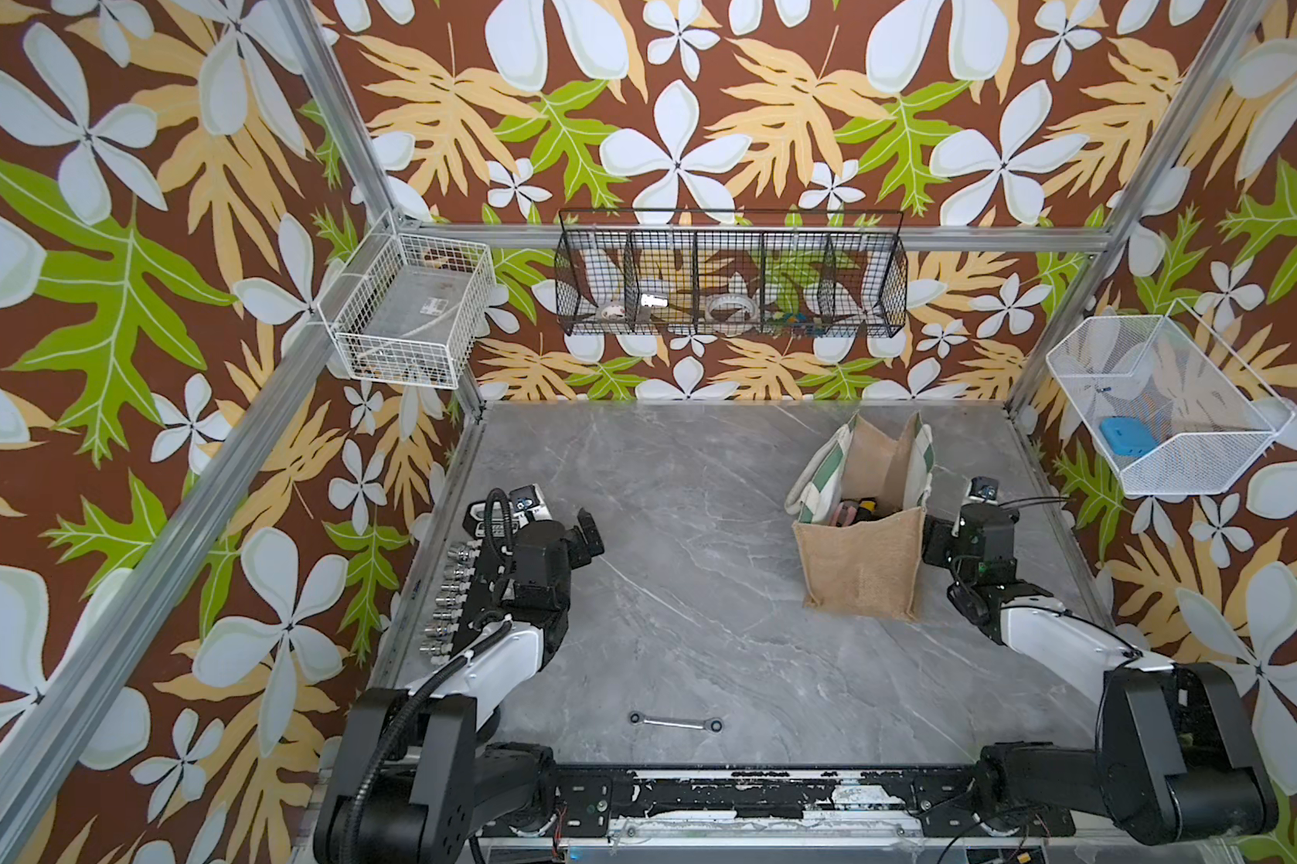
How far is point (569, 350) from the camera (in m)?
1.16
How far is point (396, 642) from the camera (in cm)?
94.2
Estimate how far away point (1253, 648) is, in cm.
70.3
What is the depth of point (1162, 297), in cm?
86.0
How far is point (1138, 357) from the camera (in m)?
0.89
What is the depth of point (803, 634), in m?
0.91
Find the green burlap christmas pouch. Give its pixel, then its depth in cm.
(874, 570), 86.8 cm
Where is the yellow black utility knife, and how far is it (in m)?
(866, 509), 1.019 m
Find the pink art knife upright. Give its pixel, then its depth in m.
(845, 515), 0.997 m
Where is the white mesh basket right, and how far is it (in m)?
(1210, 416), 0.767 m
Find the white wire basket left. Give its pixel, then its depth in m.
(410, 309), 0.866 m
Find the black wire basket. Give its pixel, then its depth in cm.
(698, 271), 98.1 cm
